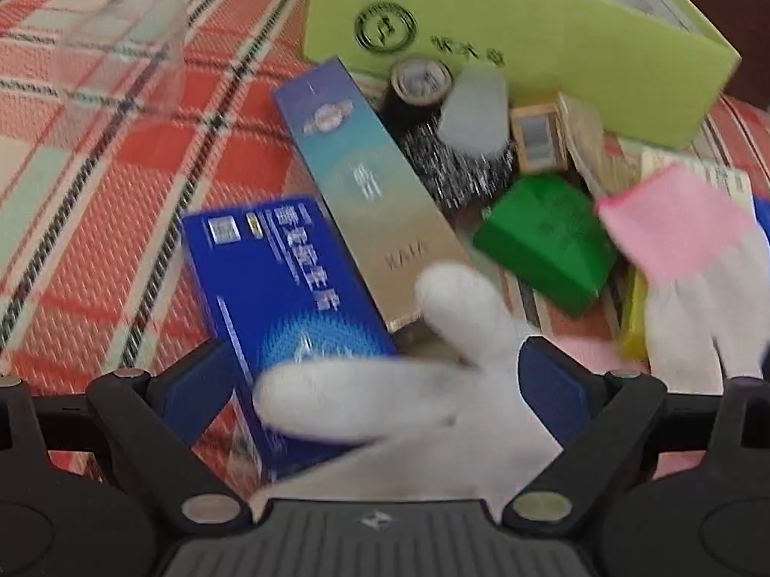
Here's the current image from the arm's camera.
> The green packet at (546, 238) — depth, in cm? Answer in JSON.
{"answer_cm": 23.8}
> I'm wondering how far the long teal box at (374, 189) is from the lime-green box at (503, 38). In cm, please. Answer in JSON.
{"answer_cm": 14.6}
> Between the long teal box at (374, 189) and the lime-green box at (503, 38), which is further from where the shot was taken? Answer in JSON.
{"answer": "lime-green box"}
